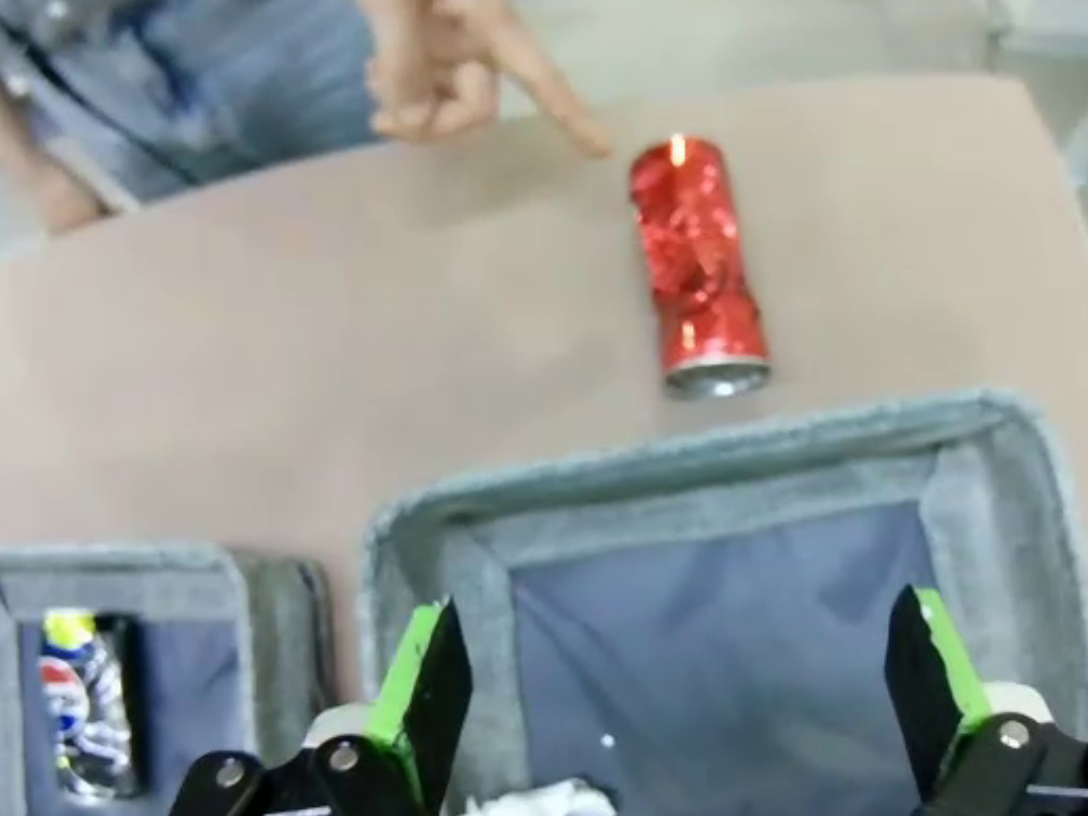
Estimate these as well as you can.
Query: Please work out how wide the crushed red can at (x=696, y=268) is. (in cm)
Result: Somewhere near 5 cm.
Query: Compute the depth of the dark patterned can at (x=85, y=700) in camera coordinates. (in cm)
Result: It's 33 cm away.
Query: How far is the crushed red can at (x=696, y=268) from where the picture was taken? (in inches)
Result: 14 in, roughly.
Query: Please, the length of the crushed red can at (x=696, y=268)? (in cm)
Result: around 13 cm
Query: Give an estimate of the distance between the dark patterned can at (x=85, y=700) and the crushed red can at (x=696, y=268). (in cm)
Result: Straight line: 39 cm.
